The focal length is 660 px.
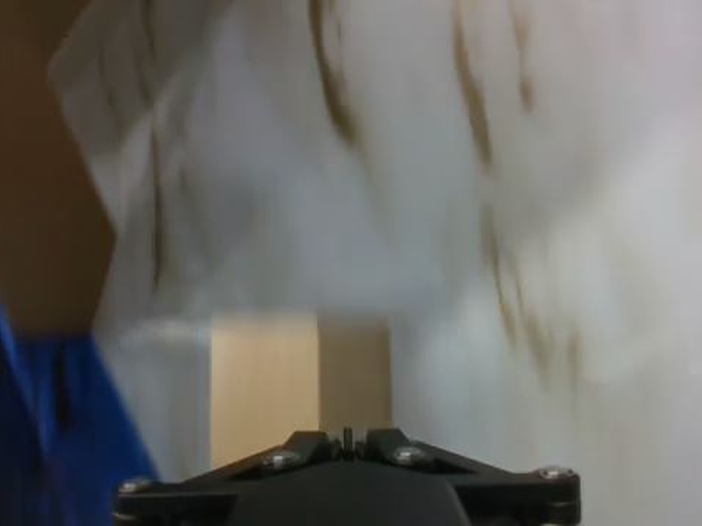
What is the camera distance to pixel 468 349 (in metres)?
0.290

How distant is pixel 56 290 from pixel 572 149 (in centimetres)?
31.1

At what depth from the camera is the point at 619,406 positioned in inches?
9.99

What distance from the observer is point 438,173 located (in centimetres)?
30.4

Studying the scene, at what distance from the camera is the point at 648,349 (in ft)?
0.818

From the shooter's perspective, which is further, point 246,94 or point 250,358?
point 246,94

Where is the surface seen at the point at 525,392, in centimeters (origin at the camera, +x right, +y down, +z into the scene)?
(7.3, 5.4, 27.4)

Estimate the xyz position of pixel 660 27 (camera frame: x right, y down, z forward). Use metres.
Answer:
(0.119, -0.091, 0.254)

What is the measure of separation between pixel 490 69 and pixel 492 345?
0.399ft

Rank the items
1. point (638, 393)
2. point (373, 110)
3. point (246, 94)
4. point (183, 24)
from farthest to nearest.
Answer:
point (183, 24) > point (246, 94) > point (373, 110) > point (638, 393)

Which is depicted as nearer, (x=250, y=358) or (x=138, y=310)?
(x=250, y=358)

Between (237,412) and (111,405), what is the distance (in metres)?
0.162

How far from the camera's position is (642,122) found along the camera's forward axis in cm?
25.5

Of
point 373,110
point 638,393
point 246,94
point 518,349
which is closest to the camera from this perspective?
point 638,393

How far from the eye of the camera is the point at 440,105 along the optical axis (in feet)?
0.999

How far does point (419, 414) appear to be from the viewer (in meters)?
0.302

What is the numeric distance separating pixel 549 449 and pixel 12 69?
12.63 inches

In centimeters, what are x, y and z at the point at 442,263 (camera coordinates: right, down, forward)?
(4.2, 0.0, 30.0)

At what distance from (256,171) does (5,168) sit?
0.442 ft

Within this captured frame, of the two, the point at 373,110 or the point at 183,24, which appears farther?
the point at 183,24

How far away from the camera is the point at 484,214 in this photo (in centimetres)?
28.9

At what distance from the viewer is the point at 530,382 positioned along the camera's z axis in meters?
0.274
